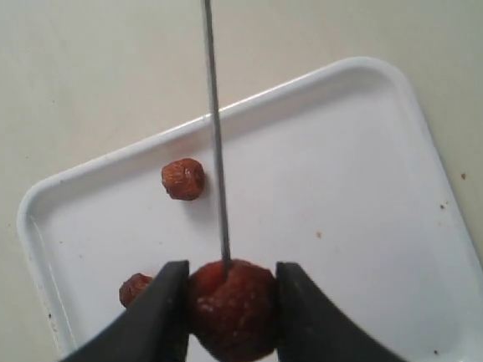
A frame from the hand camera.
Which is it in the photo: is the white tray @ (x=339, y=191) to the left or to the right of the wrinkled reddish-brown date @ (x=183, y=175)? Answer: right
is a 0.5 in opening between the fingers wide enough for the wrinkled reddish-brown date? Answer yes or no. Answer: no
